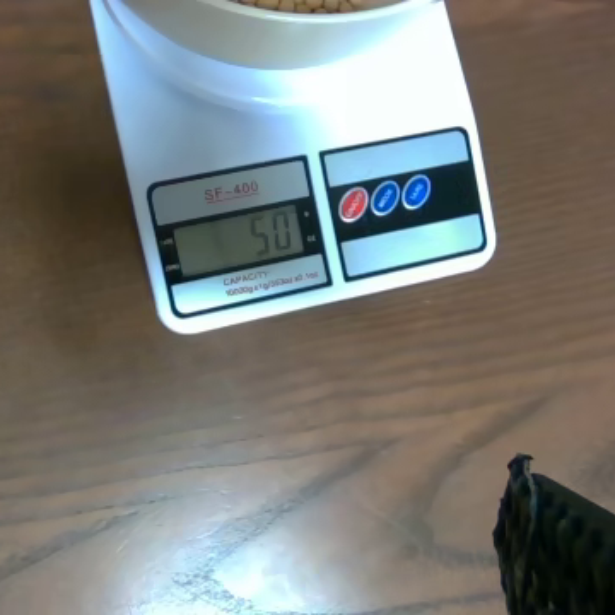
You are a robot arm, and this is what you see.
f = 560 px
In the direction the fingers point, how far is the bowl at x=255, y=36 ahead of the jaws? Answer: 0.107 m
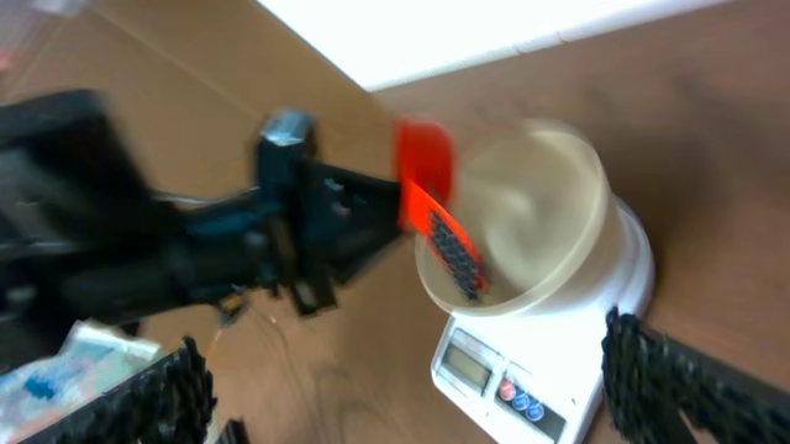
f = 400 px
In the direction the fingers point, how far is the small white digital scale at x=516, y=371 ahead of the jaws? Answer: 0.176 m
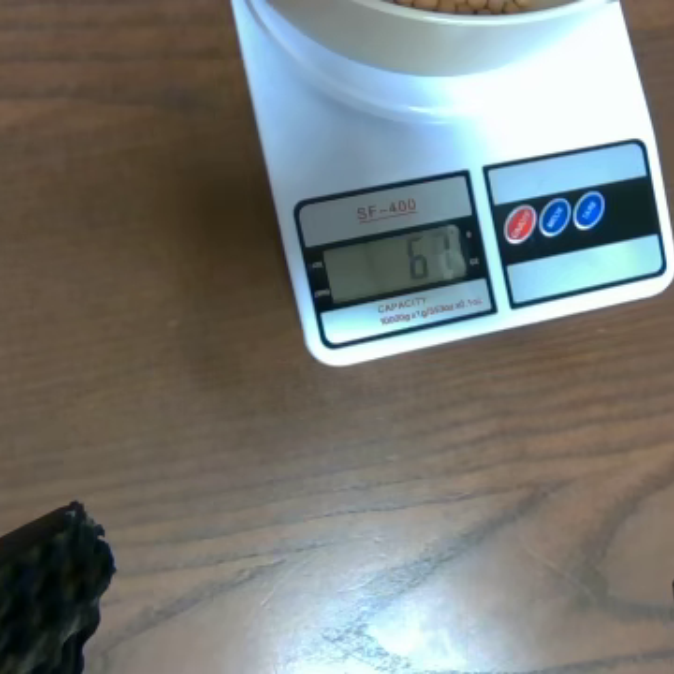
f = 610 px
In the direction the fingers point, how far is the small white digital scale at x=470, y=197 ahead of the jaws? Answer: 0.159 m
